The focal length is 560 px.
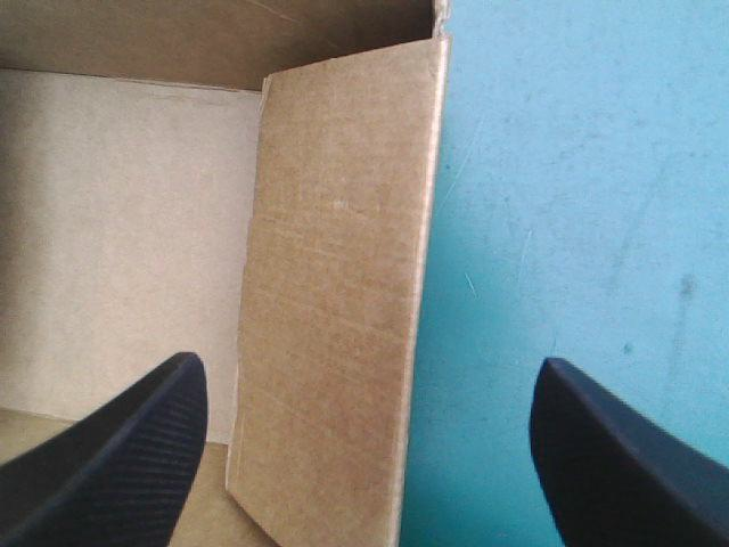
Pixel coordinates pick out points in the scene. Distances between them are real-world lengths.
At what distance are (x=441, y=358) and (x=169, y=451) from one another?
0.606 feet

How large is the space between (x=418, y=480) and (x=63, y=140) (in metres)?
0.245

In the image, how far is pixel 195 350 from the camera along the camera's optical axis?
0.936ft

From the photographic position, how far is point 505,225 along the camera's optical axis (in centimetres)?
26.2

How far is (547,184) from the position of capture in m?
0.259

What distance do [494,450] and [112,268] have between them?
210 millimetres

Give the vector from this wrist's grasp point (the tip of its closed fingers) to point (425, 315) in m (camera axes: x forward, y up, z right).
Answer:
(0.148, -0.001, 0.029)

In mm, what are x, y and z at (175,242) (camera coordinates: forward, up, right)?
(283, 2, -94)

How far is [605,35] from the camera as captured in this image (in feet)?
0.822

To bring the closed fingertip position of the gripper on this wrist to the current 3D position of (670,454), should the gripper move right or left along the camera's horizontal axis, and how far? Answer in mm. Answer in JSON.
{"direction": "right", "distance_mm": 43}

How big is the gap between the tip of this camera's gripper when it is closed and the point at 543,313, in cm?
16.3

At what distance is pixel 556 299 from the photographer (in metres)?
0.261

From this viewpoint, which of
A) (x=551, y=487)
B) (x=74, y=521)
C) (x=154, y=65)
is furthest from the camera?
(x=154, y=65)

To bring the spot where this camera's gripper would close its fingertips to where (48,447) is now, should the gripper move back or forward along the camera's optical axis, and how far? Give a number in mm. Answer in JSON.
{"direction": "back", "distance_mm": 40}

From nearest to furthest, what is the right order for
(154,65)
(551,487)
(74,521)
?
(74,521)
(551,487)
(154,65)

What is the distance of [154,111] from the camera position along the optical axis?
0.280 metres

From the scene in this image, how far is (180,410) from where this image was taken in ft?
0.346

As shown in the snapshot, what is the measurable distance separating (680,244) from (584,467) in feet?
0.627

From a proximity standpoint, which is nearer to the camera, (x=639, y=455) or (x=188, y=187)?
(x=639, y=455)

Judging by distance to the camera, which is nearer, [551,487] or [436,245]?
[551,487]

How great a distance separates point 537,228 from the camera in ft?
0.855

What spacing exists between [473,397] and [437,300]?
4.9 cm

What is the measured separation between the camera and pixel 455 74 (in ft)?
0.855

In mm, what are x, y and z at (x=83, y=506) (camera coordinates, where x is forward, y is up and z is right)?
(72, -33, -36)

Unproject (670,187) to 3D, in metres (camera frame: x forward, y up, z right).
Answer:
(0.251, 0.026, 0.136)

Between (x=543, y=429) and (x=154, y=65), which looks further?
(x=154, y=65)

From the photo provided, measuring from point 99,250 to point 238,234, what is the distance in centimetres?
7.4
